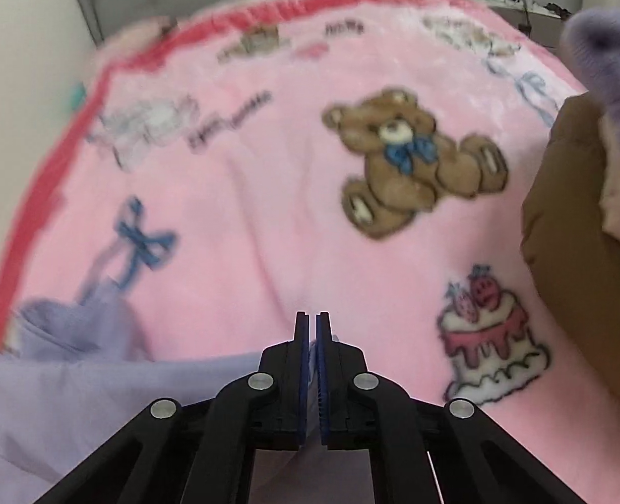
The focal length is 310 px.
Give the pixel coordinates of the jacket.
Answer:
[58,396]

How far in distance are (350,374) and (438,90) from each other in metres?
0.421

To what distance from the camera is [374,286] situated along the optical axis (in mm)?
243

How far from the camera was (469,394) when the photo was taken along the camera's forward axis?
184 mm

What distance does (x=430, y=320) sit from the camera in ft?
0.719

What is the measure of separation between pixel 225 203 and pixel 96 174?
12.55 inches

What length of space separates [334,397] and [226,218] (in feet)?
0.878

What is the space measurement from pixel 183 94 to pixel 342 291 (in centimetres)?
52.6

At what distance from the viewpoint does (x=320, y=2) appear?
0.654m

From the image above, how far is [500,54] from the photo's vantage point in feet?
1.407

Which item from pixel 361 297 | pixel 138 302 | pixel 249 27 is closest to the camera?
pixel 361 297

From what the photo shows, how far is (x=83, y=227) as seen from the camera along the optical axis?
37.3 centimetres

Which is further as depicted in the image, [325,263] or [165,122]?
[165,122]

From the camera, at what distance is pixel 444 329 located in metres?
0.213

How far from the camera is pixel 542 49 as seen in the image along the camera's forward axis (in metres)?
0.453

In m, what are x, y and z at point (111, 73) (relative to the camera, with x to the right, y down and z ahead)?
(-0.610, -0.545, 0.694)

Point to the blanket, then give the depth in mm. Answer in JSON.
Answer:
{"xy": [260, 209], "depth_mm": 315}

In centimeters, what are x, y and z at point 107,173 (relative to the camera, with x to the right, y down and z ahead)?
(-34.6, -13.3, 43.8)

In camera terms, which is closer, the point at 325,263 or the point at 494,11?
the point at 325,263
